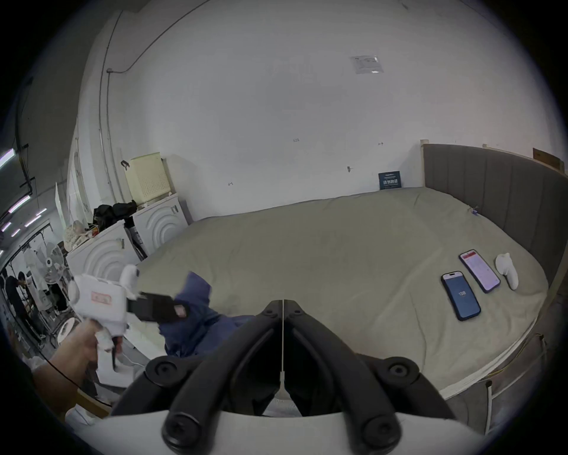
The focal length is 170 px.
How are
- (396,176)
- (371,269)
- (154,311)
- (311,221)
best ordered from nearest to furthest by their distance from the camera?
(154,311) < (371,269) < (311,221) < (396,176)

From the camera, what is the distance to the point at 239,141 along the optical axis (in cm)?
121.0

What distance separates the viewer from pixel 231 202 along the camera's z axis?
146.5cm

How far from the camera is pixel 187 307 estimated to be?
0.849ft

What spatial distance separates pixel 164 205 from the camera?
1.285 metres

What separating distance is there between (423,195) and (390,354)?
0.921 meters

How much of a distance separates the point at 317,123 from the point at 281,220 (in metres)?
0.750

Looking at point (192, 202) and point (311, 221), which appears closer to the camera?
point (311, 221)

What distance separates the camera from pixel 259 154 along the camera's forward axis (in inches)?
48.36

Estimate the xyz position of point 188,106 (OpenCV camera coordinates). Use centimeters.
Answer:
(-90.0, -113.9, 113.4)

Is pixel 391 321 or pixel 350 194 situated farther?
pixel 350 194

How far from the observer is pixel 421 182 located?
0.994m

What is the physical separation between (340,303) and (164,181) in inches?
72.57

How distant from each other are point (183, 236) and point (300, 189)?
99.2cm

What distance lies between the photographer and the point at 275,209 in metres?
1.228

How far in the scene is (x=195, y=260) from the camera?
73.7cm

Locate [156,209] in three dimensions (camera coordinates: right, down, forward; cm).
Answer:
(-111.9, -16.2, 120.3)

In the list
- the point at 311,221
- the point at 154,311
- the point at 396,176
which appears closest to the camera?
the point at 154,311

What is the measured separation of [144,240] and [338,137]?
66.53 inches

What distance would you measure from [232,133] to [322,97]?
2.446ft

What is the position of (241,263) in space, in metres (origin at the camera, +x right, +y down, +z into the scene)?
(-0.164, 0.138, 0.625)

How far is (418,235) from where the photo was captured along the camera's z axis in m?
0.477

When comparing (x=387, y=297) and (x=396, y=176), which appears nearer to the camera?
(x=387, y=297)
